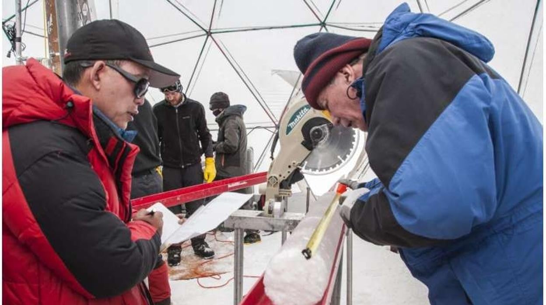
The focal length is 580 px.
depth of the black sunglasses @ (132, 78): 136 cm
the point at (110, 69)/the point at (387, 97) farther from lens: the point at (110, 69)
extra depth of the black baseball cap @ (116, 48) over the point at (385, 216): 21 cm
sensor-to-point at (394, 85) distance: 110 cm
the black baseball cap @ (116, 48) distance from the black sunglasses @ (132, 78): 8 cm
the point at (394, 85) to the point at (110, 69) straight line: 65 cm
